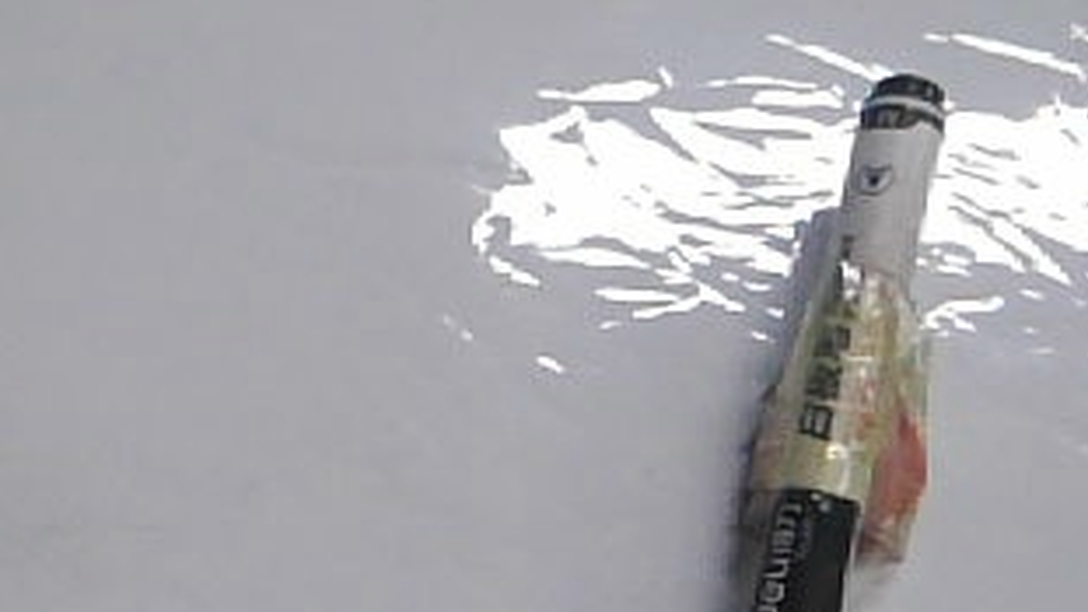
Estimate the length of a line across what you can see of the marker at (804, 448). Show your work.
Physical span ~ 2.0 cm
Edge pixels: (759, 437), (871, 466)
Apparent span = sqrt((871 - 759)**2 + (466 - 437)**2) = 116 px
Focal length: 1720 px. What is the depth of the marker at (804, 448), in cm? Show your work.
Distance from the camera = focal length * physical span / apparent span = 1720 * 2.0 / 116 = 29.7 cm
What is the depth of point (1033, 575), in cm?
30.6
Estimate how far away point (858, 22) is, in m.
0.343
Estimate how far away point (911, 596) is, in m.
0.304
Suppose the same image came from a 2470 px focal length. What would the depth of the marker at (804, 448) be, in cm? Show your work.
Distance from the camera = focal length * physical span / apparent span = 2470 * 2.0 / 116 = 42.6 cm
